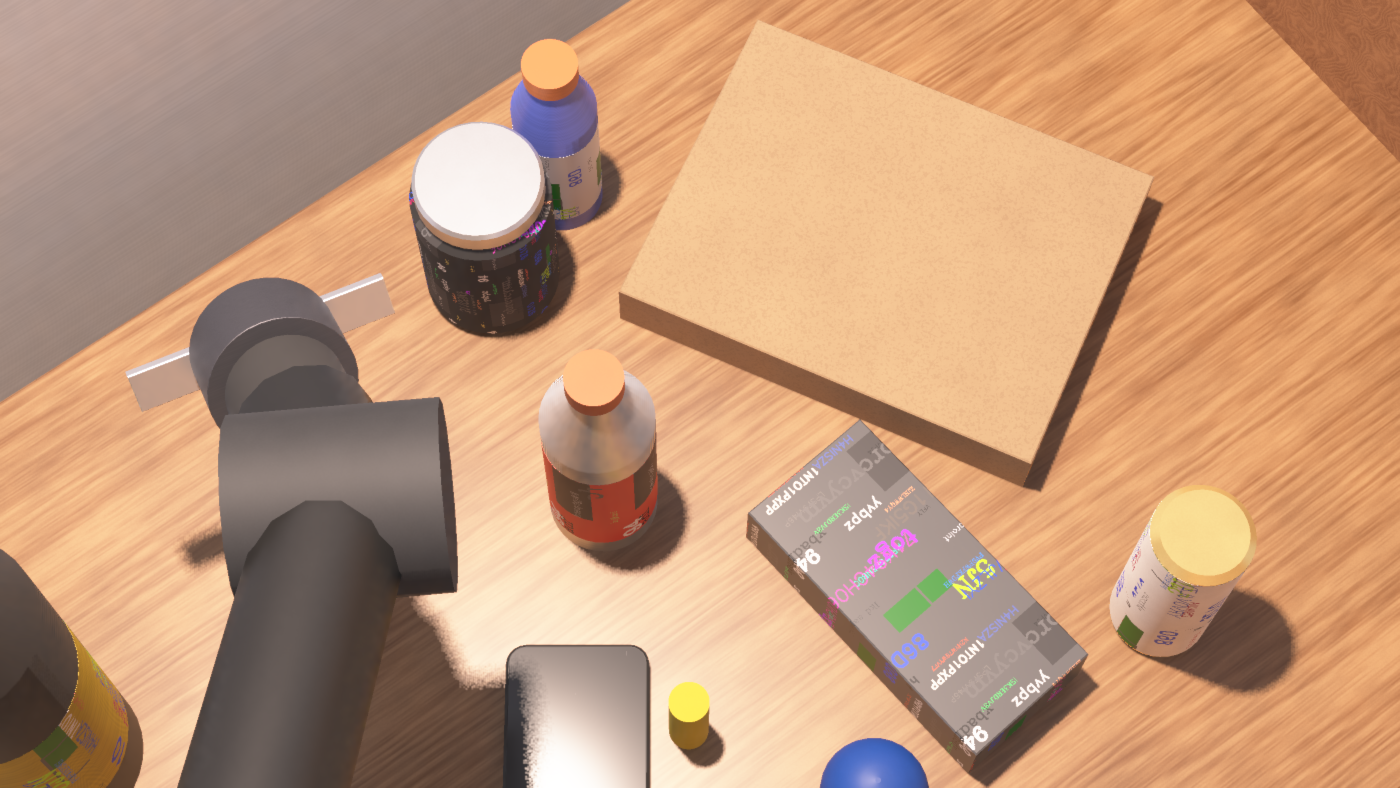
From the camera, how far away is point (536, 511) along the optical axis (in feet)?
4.52

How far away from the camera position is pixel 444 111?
1686 mm

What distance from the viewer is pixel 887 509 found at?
1.33 metres

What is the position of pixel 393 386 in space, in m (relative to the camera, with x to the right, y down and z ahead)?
(-0.173, -0.004, 1.404)

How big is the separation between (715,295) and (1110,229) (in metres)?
0.23

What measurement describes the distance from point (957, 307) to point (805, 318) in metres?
0.09

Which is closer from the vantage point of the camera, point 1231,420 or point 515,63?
point 1231,420

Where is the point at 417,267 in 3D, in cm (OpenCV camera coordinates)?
(-16.2, -7.3, 143.2)

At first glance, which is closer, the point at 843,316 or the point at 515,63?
the point at 843,316

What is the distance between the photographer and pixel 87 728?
3.970ft

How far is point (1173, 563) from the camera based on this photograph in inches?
48.35

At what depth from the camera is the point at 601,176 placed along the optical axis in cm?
143.0

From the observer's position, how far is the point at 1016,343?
1376mm

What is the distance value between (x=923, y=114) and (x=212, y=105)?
0.42m

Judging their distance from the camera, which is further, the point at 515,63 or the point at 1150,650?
the point at 515,63

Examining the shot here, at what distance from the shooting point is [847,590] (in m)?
1.32

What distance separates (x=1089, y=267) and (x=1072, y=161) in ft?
0.22
